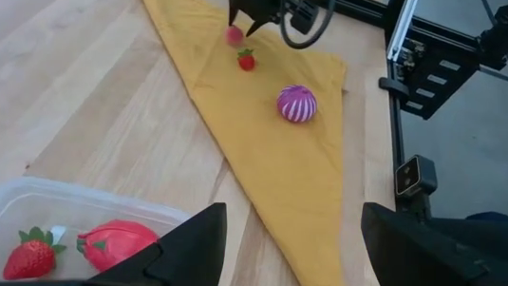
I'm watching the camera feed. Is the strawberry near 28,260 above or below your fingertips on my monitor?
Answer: below
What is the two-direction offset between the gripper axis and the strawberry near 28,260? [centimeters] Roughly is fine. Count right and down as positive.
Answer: -20, 10
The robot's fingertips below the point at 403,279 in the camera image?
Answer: no
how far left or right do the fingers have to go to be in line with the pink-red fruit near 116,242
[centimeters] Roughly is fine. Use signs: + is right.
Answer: -14
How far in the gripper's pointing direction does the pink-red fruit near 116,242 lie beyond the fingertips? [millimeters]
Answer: 116
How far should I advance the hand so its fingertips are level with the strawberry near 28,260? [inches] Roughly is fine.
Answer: 4
